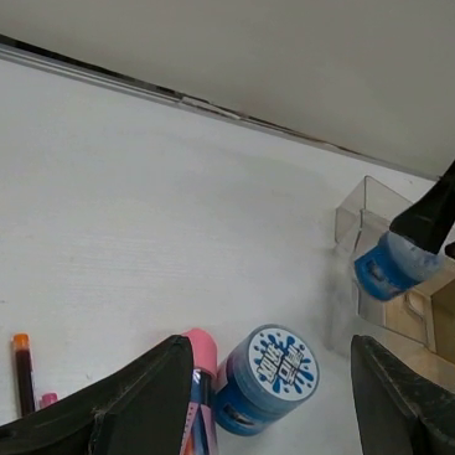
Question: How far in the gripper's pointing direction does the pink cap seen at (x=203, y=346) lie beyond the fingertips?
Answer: 11.4cm.

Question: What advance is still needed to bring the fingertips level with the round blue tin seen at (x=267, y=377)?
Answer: 8.5cm.

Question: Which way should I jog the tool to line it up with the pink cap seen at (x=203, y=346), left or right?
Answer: Left.

